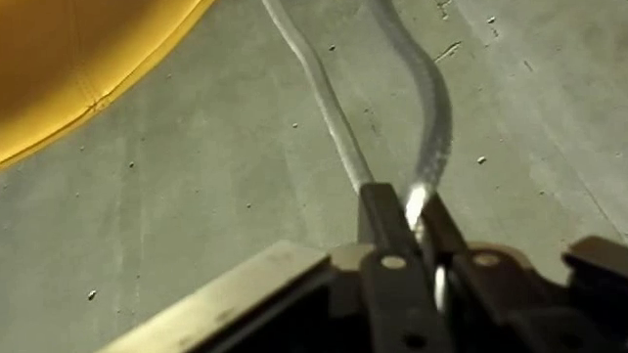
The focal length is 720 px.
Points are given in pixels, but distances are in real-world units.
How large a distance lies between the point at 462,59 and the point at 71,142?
1.537 ft

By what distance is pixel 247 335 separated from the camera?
106 millimetres

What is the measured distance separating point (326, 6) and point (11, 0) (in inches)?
12.65

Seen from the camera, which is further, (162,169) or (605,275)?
(162,169)

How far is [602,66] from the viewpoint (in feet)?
1.579

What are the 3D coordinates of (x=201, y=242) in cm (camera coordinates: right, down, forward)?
(-9.4, 5.5, 59.4)

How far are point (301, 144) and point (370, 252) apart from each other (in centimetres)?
46.4

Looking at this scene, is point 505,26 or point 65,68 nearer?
point 505,26

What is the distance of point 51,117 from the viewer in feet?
2.007

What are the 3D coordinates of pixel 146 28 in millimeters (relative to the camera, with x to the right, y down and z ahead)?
(-138, -122, 582)

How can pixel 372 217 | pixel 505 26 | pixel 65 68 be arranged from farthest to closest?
pixel 65 68 > pixel 505 26 > pixel 372 217

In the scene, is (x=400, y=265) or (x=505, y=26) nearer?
(x=400, y=265)

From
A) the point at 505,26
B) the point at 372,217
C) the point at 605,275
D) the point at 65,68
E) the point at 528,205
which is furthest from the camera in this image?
the point at 65,68

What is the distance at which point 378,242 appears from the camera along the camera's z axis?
0.475ft

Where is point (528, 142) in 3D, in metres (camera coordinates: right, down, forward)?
(0.140, -0.023, 0.478)

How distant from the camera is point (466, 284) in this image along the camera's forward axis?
0.125 m

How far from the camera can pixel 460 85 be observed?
538 millimetres

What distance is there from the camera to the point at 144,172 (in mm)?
698

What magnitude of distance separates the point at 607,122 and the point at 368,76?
0.673 ft

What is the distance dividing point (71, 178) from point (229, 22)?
240 millimetres

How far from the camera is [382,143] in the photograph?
550mm

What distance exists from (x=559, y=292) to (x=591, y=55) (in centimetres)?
40.6

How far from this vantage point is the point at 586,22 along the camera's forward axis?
50.8 centimetres
